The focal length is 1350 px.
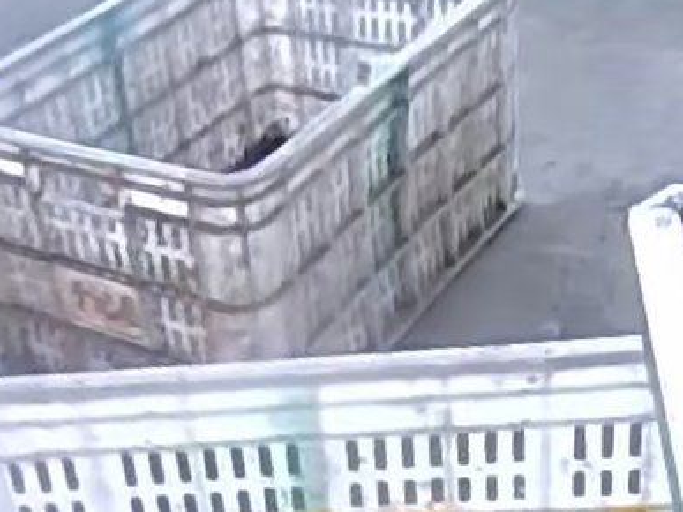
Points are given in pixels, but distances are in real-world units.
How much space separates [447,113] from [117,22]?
350mm

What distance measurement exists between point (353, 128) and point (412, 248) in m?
0.223

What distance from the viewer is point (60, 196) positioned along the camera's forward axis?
114.8cm

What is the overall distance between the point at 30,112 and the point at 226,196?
35.8 centimetres

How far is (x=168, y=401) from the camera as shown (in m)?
0.827

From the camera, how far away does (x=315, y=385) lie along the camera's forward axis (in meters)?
0.824

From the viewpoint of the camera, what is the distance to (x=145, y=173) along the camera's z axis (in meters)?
1.082

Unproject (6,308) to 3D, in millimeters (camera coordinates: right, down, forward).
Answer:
(-322, 50, 1295)

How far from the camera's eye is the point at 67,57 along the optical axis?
4.395 ft

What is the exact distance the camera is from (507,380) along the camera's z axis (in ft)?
2.715

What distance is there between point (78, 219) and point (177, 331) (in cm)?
12.8

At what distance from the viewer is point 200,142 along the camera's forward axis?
5.124 feet

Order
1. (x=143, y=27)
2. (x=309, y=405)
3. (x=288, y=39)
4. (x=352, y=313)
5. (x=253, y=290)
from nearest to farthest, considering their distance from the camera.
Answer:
(x=309, y=405), (x=253, y=290), (x=352, y=313), (x=143, y=27), (x=288, y=39)

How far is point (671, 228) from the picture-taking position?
0.574 m

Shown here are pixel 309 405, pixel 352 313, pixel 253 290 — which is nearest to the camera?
pixel 309 405

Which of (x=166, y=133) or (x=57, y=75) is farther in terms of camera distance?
(x=166, y=133)

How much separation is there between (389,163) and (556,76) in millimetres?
637

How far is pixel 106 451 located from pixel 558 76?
1.118 meters

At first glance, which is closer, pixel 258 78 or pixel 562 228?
pixel 562 228

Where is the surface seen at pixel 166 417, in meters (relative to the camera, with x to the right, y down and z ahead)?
(-0.108, 0.099, 0.835)

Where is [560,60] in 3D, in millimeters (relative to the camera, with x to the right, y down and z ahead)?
(302, -270, 1870)

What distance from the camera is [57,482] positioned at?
2.846ft
